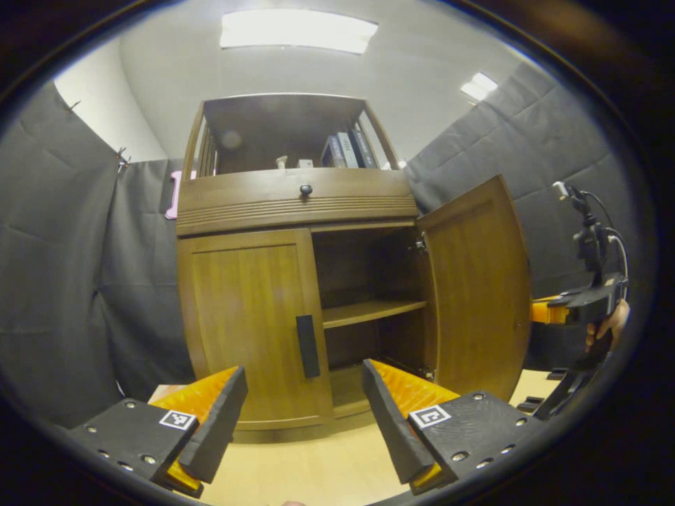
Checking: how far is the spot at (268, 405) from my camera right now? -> approx. 0.33m
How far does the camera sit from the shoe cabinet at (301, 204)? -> approx. 0.42m
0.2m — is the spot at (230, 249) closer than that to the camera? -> no
